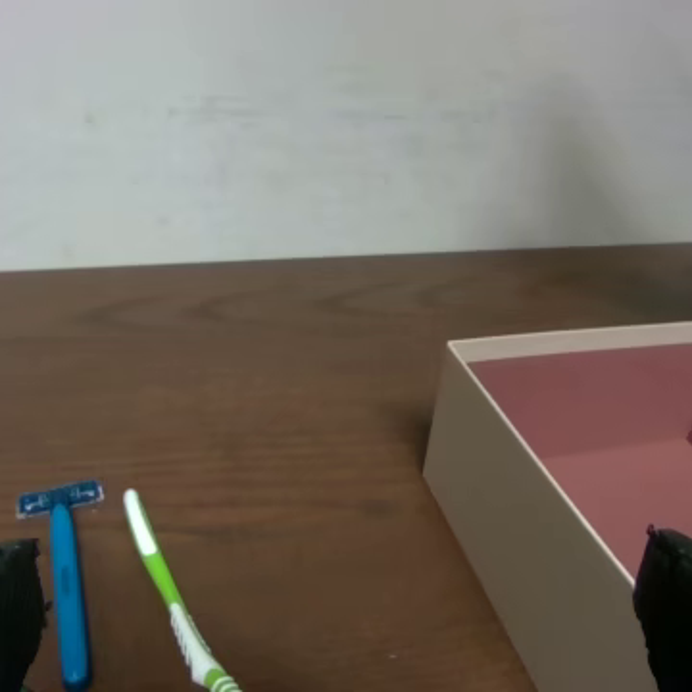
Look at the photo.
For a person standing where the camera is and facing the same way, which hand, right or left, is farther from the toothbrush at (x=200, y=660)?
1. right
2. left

1

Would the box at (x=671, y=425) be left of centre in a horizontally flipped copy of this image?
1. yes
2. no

1

